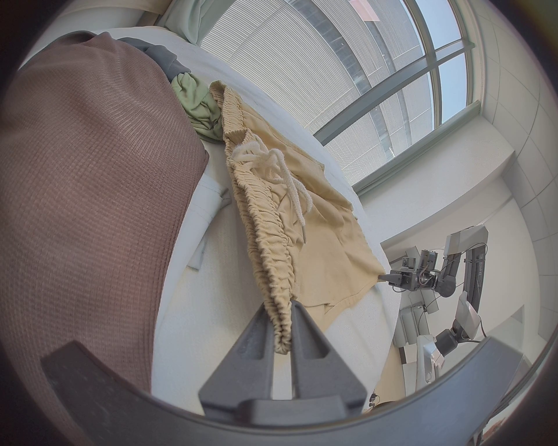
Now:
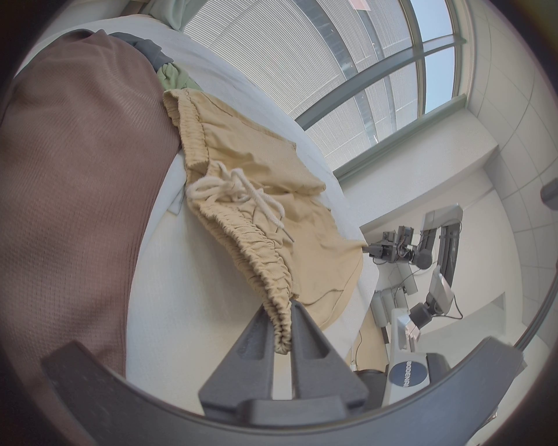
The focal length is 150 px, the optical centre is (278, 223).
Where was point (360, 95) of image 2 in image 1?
[374, 109]
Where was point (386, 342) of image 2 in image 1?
[404, 363]
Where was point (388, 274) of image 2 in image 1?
[408, 292]
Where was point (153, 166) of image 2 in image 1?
[162, 209]
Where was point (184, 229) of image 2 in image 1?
[208, 291]
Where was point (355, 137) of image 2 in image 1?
[372, 151]
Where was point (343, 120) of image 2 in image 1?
[360, 135]
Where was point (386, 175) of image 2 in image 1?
[404, 189]
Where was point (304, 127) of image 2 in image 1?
[322, 142]
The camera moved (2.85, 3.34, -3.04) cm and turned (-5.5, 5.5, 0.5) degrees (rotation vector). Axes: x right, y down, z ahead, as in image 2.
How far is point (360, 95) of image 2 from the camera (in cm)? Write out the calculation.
In image 1: (374, 109)
Lens distortion: too large to triangulate
Depth by eye ≈ 108.6 cm
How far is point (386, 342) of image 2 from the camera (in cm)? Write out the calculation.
In image 1: (404, 363)
Lens distortion: too large to triangulate
Depth by eye ≈ 185.5 cm
